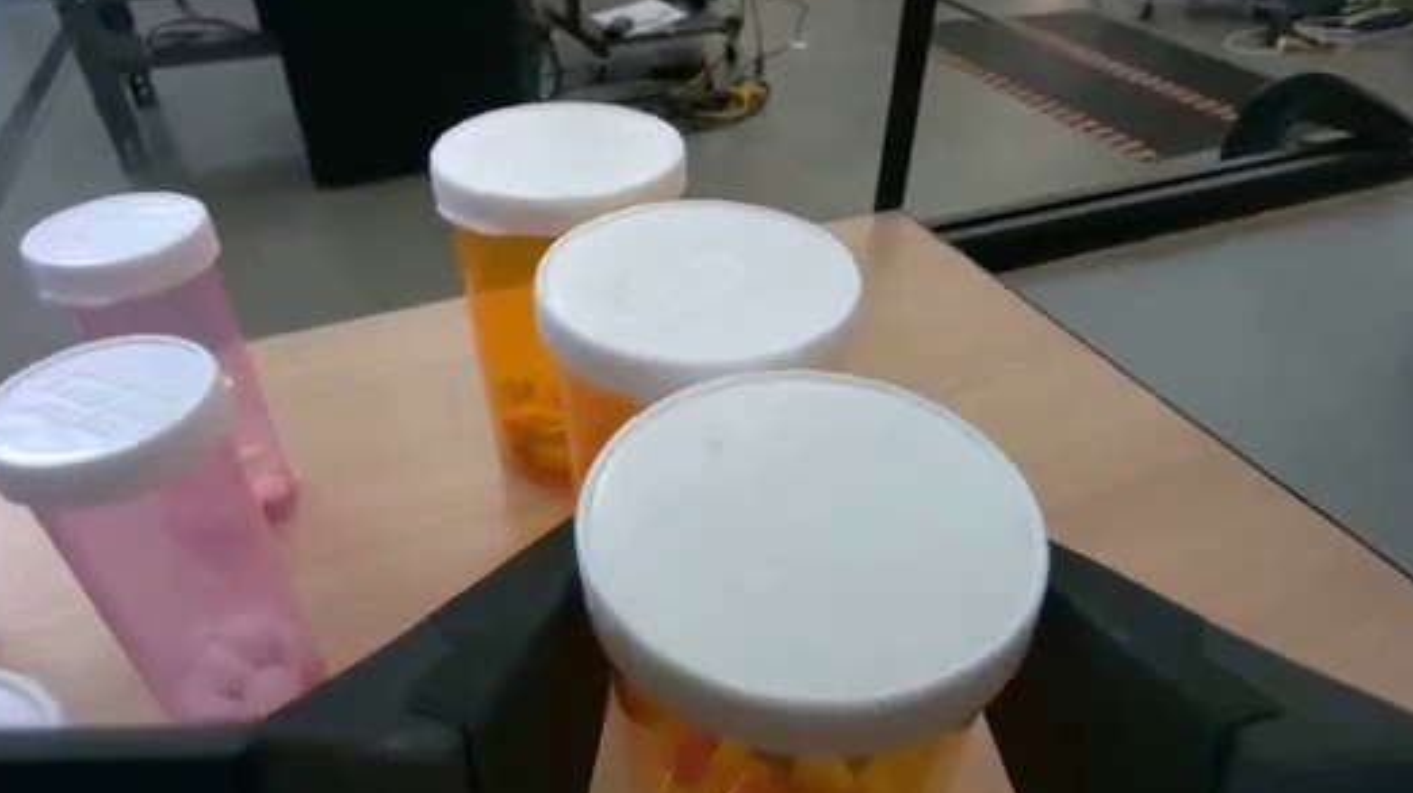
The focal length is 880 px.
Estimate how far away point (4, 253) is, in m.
2.06
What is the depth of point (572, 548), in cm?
9.0
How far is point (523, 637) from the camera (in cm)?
7.3
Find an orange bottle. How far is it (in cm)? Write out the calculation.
Position in the image: (810, 580)
Edge pixels: (591, 622), (1035, 622)
Span in pixels = 1035 - 591 = 444 px
Physical span ~ 3.8 cm
Distance from the camera = focal length * physical span / span in pixels = 880 * 3.8 / 444 = 7.5 cm
